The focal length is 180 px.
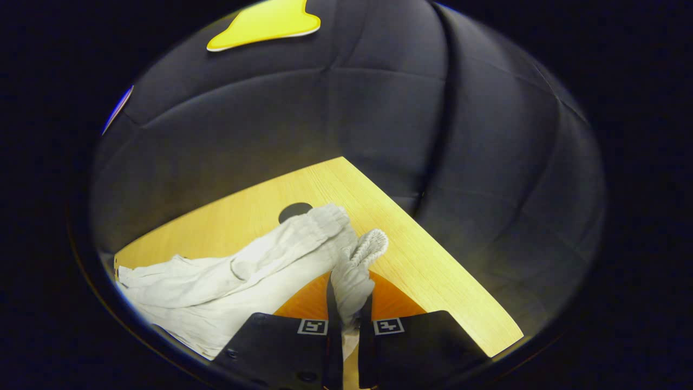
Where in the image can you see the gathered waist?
(346, 238)

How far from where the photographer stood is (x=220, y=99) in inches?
6.34
